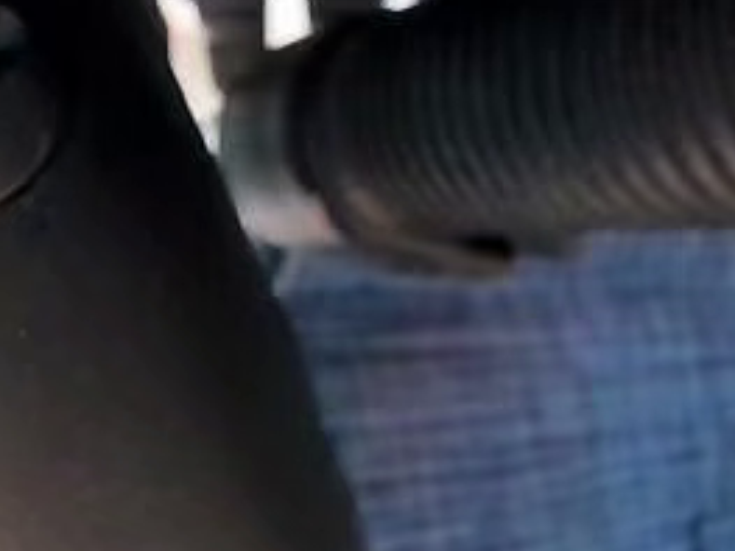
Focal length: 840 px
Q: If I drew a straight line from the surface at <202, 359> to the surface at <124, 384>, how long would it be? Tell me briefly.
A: Somewhere around 7 mm.
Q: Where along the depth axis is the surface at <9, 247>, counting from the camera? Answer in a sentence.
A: I'd say 58 mm.
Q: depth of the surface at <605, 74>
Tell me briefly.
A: Estimated at 67 mm.
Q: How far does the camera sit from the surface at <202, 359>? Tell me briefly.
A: About 68 mm from the camera.
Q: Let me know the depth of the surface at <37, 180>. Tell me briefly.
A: Approximately 57 mm.
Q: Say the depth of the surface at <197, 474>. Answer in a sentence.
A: I'd estimate 71 mm.
